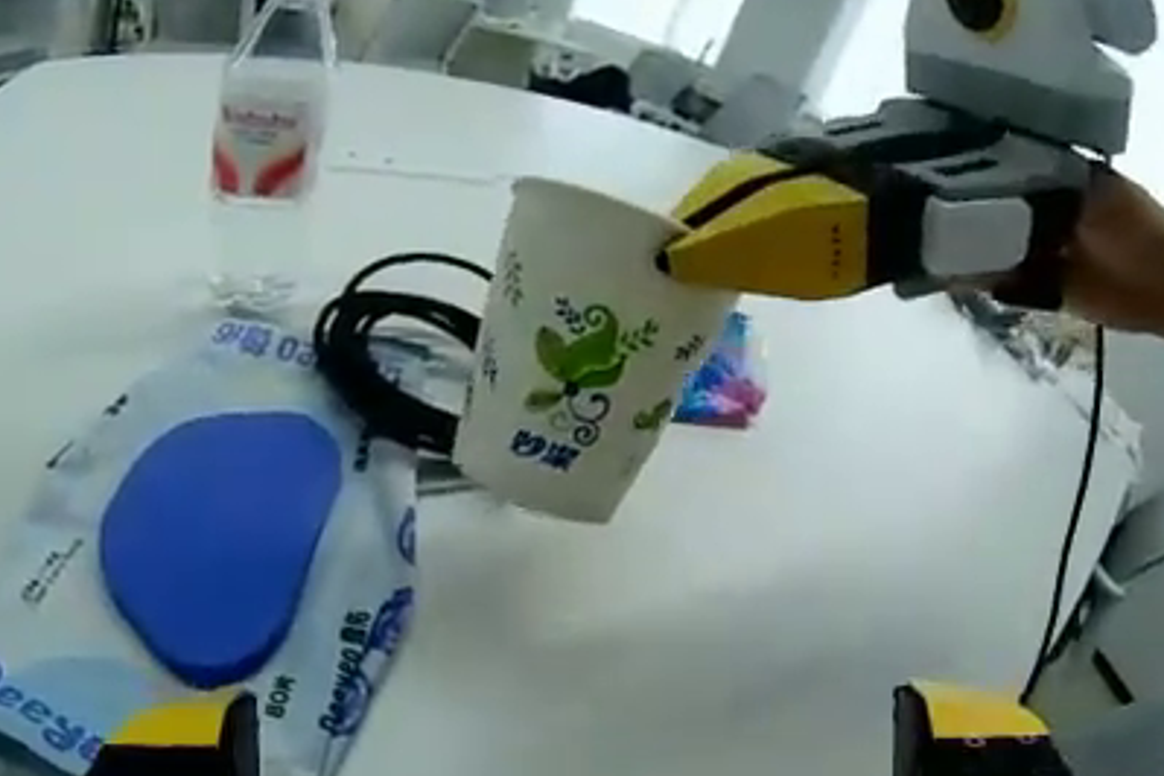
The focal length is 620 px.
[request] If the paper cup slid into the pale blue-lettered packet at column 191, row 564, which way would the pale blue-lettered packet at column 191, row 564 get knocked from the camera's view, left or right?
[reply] Left
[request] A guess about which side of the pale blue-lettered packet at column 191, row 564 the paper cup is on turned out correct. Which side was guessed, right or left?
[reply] Right
